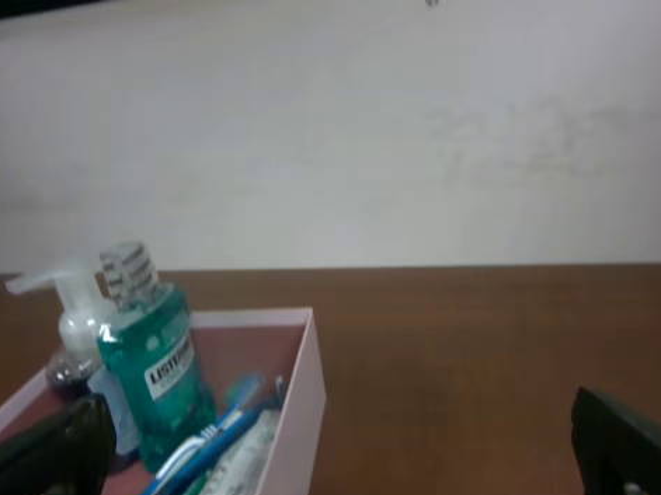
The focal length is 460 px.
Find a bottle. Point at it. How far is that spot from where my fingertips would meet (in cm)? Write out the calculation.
Where the fingertips would meet: pixel (330, 418), depth ≈ 9.5 cm
Bottle: pixel (143, 341), depth ≈ 30.8 cm
Forward = object depth - fingertip depth = 30.8 - 9.5 = 21.3 cm
Right of the fingertips ≈ -12.7 cm
Down from the fingertips ≈ 2.7 cm
Total distance = √(forward² + right² + down²) = √(21.3² + (-12.7)² + 2.7²) = 24.9 cm
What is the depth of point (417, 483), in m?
0.318
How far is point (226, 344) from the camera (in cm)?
38.3
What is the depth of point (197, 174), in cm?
65.8
